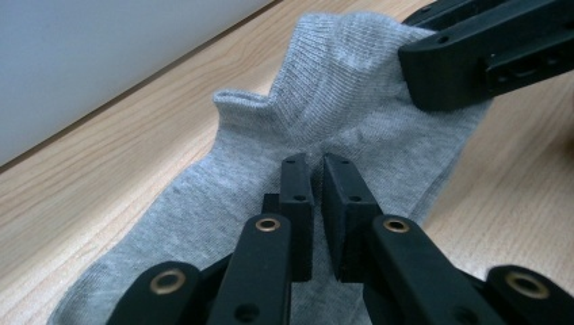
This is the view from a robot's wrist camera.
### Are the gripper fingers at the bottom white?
No, they're black.

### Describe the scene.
A grey knitted sock lies on a light wood-grain surface, with black gripper fingers reaching over it from the bottom edge. Another black gripper is at the upper right, by the sock's ribbed cuff. A plain pale grey surface fills the upper left corner.

### Would you say the grey sock at (351, 102) sits under 2.4 in away from the camera? (yes/no)
no

### Pixel (290, 73) — depth? Round it.
3 in, roughly.

### What is the distance between the grey sock at (351, 102) and pixel (106, 289), measured point to point? Round it.
Approximately 4 in.

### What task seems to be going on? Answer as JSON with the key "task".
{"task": "handling a sock with two grippers"}

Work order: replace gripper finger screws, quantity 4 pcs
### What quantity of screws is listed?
4 pcs

